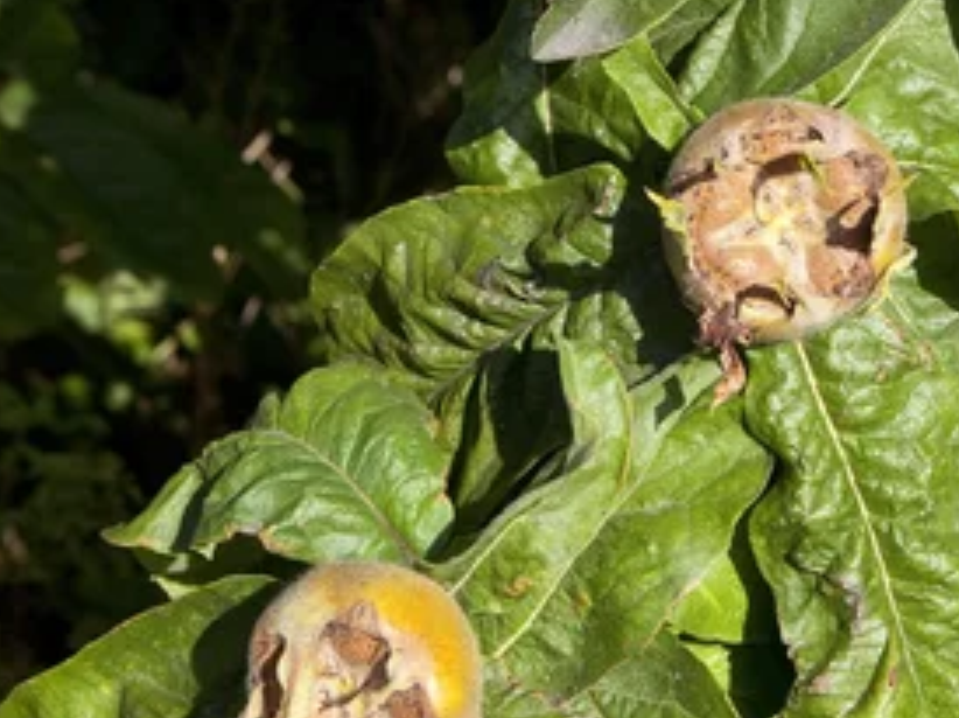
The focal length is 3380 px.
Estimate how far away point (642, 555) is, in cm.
52.7
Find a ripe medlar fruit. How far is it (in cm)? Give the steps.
Pixel: (778, 225)
Edge pixels: (719, 397), (841, 113)
Span in pixels = √((841 - 719)² + (397 - 113)²) = 309 px
Actual span ≈ 4.7 cm
Distance from the camera = focal length × actual span / span in pixels = 3380 × 4.7 / 309 = 51.4 cm
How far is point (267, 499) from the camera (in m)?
0.53
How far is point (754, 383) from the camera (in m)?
0.54
